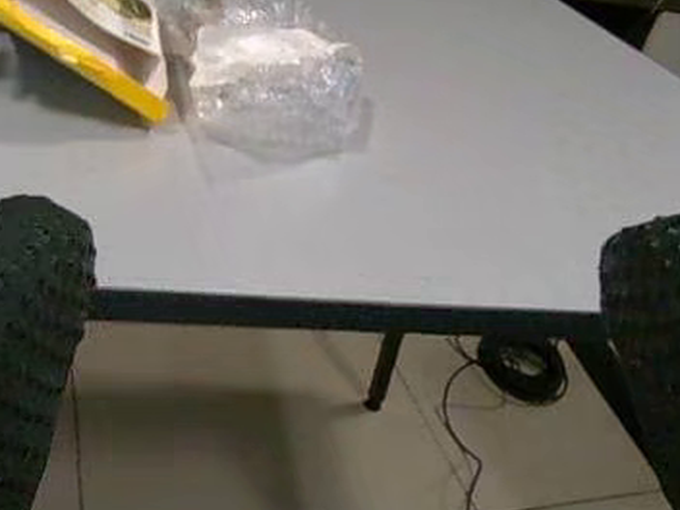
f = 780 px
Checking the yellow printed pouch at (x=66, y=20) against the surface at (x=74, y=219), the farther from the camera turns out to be the yellow printed pouch at (x=66, y=20).
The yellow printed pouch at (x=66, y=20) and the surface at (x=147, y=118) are 6.8 centimetres apart.
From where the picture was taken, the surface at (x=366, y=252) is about 36.2 centimetres away.
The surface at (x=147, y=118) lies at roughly 42.2 centimetres from the camera.
